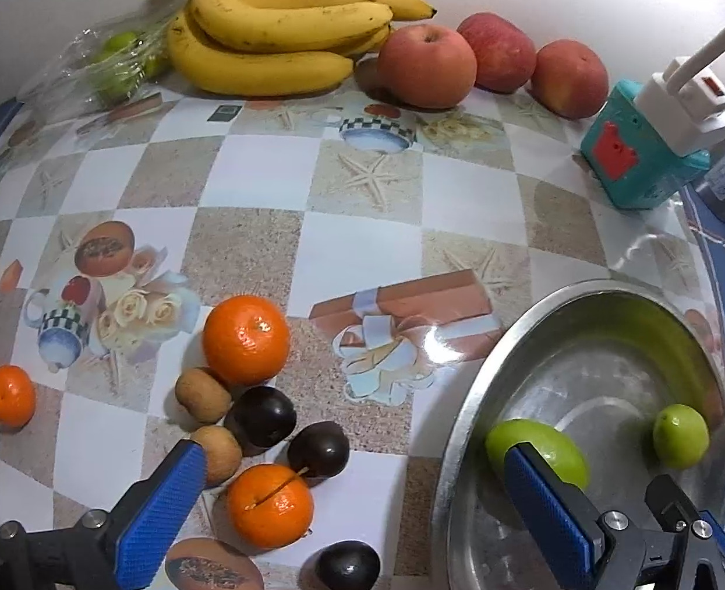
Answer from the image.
Estimate how far the point at (543, 526) lies from the dark plum @ (348, 572) in the physical scene. (Unit: cm) Round it.
Roughly 9 centimetres

For this photo, is the point at (600, 315) or the steel bowl @ (462, 425) closer to the camera?
The steel bowl @ (462, 425)

Which has the larger distance to the camera, the green fruit @ (555, 451) or the point at (160, 118)?
The point at (160, 118)

Find how much deeper the point at (419, 508) is than the dark plum @ (348, 572) in this image. (Unit: cm) Round it.
Roughly 3 centimetres

